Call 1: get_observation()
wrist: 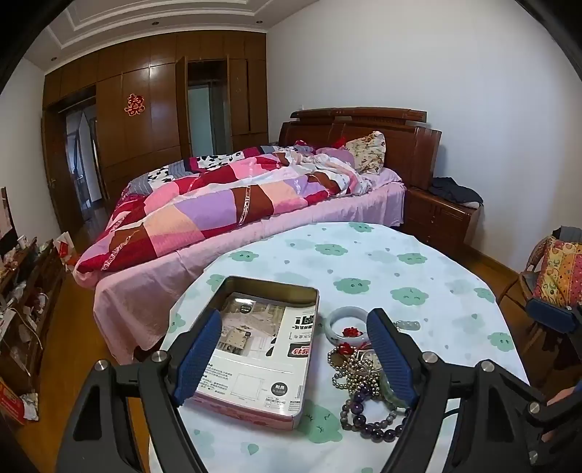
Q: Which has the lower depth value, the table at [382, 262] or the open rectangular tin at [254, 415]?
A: the open rectangular tin
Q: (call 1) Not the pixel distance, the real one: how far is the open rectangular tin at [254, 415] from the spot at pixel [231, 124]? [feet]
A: approximately 11 feet
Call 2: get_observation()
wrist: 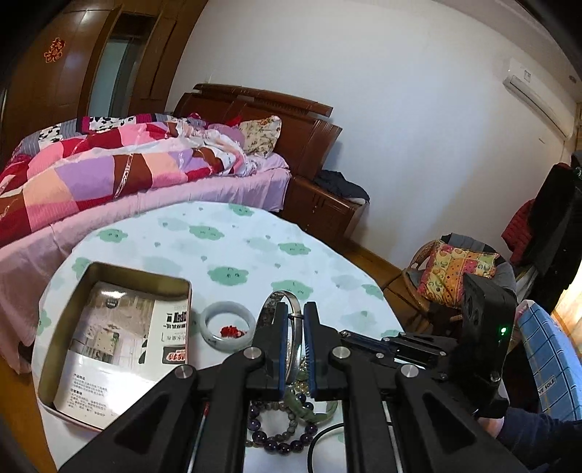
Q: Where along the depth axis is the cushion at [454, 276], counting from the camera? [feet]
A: approximately 3 feet
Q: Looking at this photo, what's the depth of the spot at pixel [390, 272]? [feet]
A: approximately 6 feet
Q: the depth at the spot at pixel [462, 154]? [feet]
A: approximately 4 feet
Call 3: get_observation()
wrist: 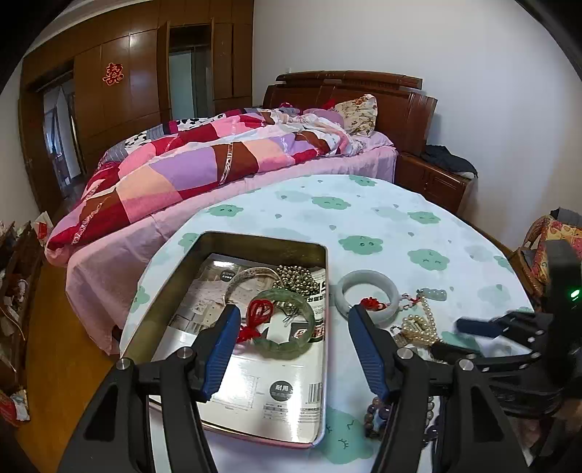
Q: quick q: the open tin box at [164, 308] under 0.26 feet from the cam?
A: no
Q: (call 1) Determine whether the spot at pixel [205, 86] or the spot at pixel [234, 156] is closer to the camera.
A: the spot at pixel [234, 156]
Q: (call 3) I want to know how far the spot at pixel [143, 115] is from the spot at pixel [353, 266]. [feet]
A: approximately 11 feet
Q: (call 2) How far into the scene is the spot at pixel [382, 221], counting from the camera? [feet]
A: approximately 6 feet
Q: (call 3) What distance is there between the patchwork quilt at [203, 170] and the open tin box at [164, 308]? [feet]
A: approximately 2 feet
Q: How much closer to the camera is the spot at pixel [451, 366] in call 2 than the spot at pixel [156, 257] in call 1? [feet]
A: 2 feet
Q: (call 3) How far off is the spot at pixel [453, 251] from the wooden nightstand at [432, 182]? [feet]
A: approximately 4 feet
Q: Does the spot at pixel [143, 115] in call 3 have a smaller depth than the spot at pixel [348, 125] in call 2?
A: no
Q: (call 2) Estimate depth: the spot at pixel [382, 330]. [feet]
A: approximately 1 foot
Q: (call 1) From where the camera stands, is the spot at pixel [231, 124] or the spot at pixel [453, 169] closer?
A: the spot at pixel [453, 169]
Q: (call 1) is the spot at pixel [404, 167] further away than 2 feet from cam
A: yes
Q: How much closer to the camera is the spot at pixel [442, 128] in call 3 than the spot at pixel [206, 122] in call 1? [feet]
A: 7 feet
